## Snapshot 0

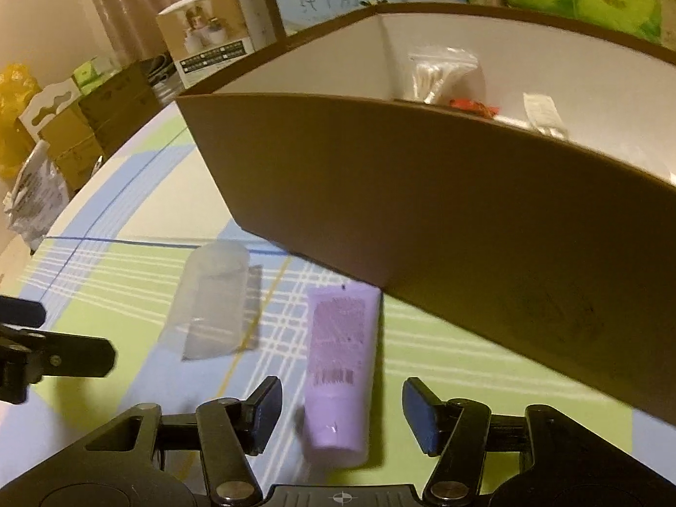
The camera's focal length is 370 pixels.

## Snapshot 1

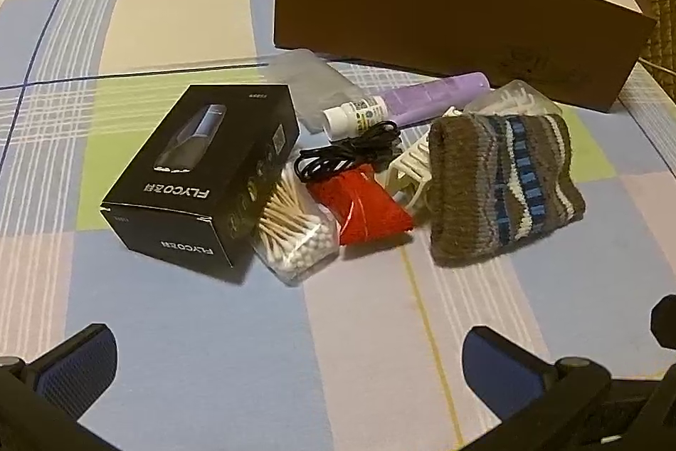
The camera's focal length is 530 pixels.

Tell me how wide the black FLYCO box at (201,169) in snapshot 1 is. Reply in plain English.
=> Around 8.9 centimetres across.
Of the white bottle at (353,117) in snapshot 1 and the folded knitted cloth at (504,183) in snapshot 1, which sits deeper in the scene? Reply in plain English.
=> The white bottle lies farther out.
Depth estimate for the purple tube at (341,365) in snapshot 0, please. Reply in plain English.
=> About 14.3 centimetres.
